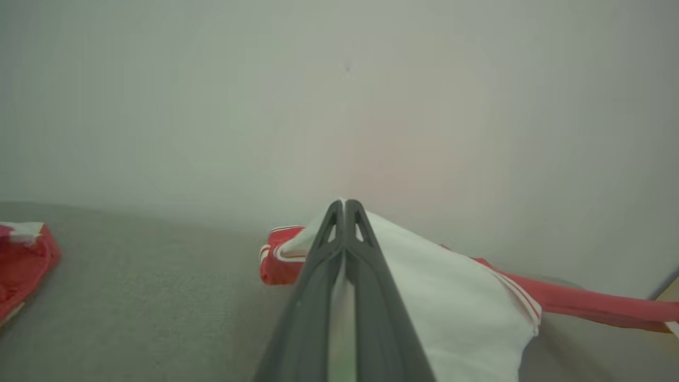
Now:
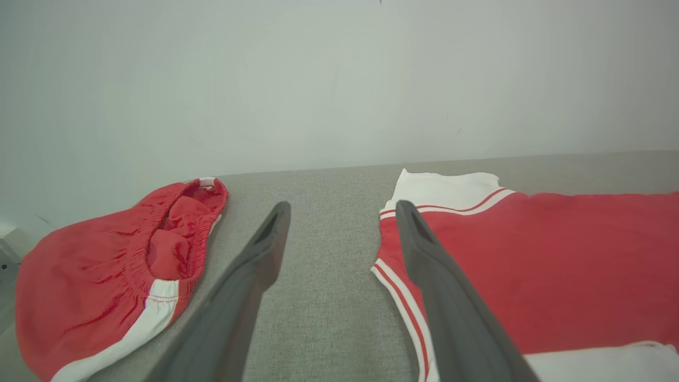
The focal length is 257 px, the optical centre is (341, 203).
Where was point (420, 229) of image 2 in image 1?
on the gripper
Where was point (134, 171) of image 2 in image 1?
out of view
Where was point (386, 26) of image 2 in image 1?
[340, 89]
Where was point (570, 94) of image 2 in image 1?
[487, 205]
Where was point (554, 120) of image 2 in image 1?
[469, 223]
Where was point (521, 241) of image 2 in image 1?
out of view
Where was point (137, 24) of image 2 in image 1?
out of view
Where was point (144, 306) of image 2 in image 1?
out of view
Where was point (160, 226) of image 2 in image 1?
out of view
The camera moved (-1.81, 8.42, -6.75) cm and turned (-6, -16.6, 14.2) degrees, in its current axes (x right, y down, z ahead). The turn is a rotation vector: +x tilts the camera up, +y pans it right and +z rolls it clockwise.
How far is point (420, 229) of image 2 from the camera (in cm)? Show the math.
Same point in image 1: it moves with the camera, so can't triangulate
Depth ≈ 9.1 cm
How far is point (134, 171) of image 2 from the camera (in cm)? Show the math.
Same point in image 1: out of view, so can't triangulate
Depth ≈ 58.5 cm
